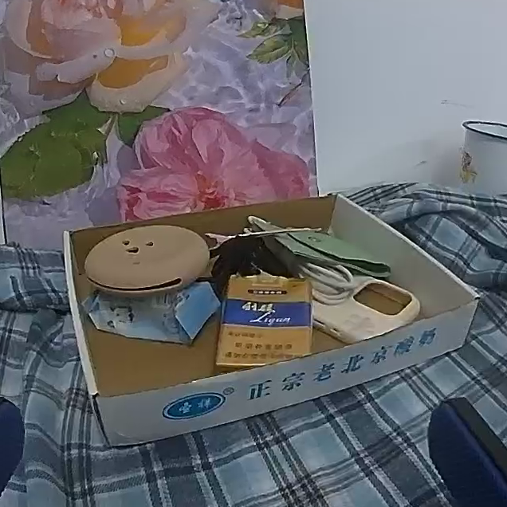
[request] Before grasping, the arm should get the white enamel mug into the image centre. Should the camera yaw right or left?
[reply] right
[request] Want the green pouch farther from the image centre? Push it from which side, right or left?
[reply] left
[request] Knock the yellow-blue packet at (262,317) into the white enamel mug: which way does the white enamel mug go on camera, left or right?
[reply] right
